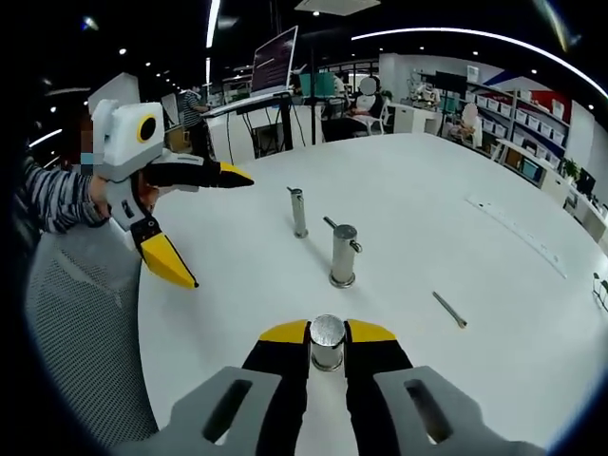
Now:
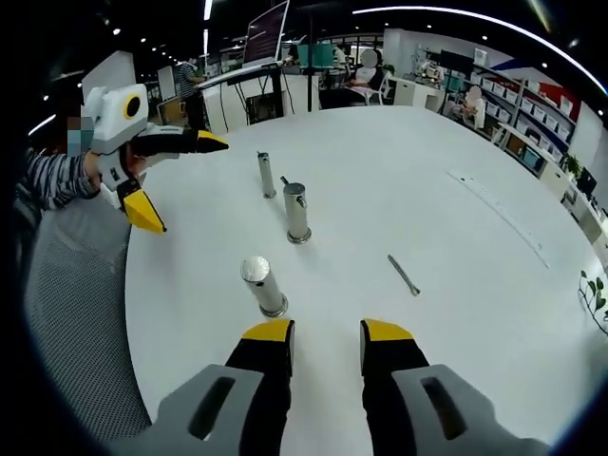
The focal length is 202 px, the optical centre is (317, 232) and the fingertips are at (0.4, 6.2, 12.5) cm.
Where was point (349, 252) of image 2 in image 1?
[395, 292]
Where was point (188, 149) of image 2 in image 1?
[209, 183]
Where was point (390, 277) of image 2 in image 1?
[437, 313]
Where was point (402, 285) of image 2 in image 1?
[449, 319]
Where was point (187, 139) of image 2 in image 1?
[208, 171]
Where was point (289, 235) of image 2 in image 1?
[332, 278]
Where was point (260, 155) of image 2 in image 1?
[293, 191]
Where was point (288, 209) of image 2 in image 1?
[335, 253]
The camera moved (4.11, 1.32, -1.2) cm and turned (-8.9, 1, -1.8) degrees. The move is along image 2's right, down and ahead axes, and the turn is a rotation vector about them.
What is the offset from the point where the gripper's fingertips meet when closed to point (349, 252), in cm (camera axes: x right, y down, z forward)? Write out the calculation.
Match in image 1: (395, 292)
Lens distortion: too large to triangulate
Depth ≈ 20.9 cm
Right of the camera = (x − centre x) × depth / focal length = (349 − 317) × 20.9 / 202 = 3.3 cm
Down from the camera = (y − centre y) × depth / focal length = (252 − 232) × 20.9 / 202 = 2.1 cm
From the fingertips = (right, down, depth) − fingertips = (3.3, 2.1, 20.9) − (0.4, 6.2, 12.5) = (2.9, -4.1, 8.4) cm
Is that point where the fingertips would close? no
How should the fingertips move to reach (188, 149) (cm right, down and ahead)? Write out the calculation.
Match in image 1: (209, 183)
Lens distortion: too large to triangulate
Depth ≈ 20.7 cm
Right of the camera ≈ -16.8 cm
Down from the camera ≈ -10.8 cm
From the fingertips = (right, down, depth) − fingertips = (-16.8, -10.8, 20.7) − (0.4, 6.2, 12.5) = (-17.2, -17.0, 8.2) cm
Is that point where the fingertips would close? no
